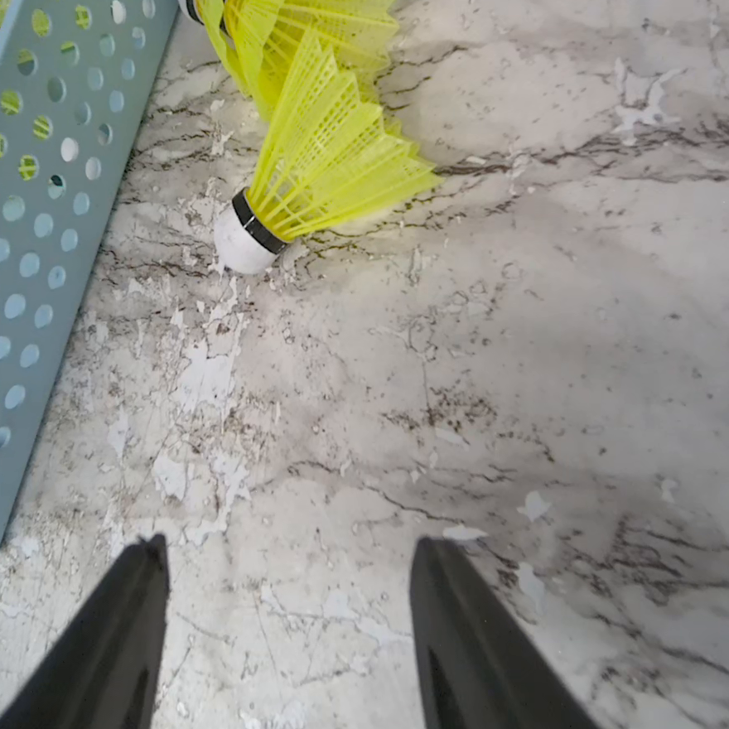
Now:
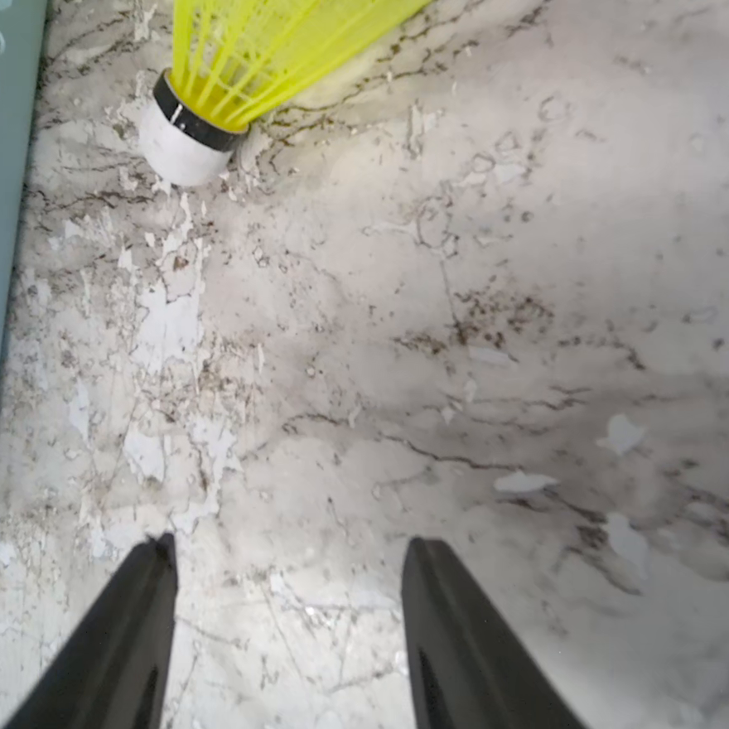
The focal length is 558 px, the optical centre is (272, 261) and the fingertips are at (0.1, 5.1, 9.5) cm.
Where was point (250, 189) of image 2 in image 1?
[286, 283]
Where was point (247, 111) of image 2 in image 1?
[299, 229]
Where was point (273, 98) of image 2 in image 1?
[319, 225]
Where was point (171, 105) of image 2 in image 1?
[246, 215]
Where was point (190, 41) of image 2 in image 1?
[271, 176]
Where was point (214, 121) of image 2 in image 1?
[275, 232]
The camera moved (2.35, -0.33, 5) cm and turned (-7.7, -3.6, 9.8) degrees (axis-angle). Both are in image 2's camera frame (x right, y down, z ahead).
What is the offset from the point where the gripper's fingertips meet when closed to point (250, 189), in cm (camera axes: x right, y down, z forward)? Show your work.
Match in image 1: (286, 283)
Lens distortion: small
Without the rotation = (286, 283) rotated by (7.7, 3.6, -9.8) degrees = (318, 202)
Disparity in x = 318 - 250 = 68 px
Pixels from centre = 318 - 272 = 46 px
Depth = (focal length · move right - pixels from centre · move ahead) / disparity = (558 · 2.35 - 46 · 5) / 68 = (1311.3 - 230) / 68 = 1081.3 / 68 = 15.9 cm
Right of the camera ≈ -0.6 cm
Down from the camera ≈ -1.9 cm
Offset = (right, down, depth) - fingertips = (-0.6, -1.9, 15.9) - (0.1, 5.1, 9.5) = (-0.7, -7.0, 6.4) cm
Between the fingers? no
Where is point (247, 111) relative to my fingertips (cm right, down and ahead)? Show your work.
Match in image 1: (299, 229)
Lens distortion: small
Without the rotation = (299, 229) rotated by (7.7, 3.6, -9.8) degrees = (322, 145)
Disparity in x = 322 - 247 = 75 px
Pixels from centre = 322 - 272 = 50 px
Depth = (focal length · move right - pixels from centre · move ahead) / disparity = (558 · 2.35 - 50 · 5) / 75 = (1311.3 - 250) / 75 = 1061.3 / 75 = 14.2 cm
Right of the camera ≈ -0.6 cm
Down from the camera ≈ -3.5 cm
Offset = (right, down, depth) - fingertips = (-0.6, -3.5, 14.2) - (0.1, 5.1, 9.5) = (-0.7, -8.6, 4.7) cm
Between the fingers? no
